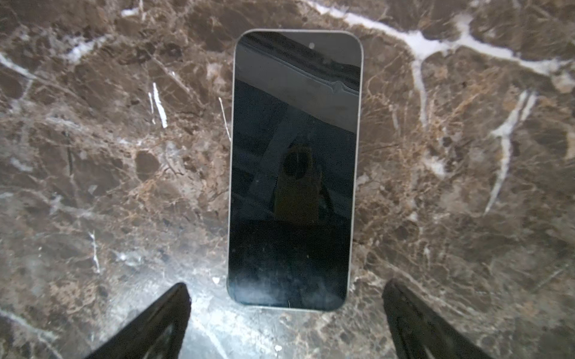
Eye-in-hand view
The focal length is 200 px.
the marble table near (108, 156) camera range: 0.12 m
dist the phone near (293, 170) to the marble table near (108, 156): 0.11 m
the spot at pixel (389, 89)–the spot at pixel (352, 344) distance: 0.15 m
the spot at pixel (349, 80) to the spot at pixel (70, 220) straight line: 0.19 m
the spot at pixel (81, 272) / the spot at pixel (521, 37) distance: 0.30 m
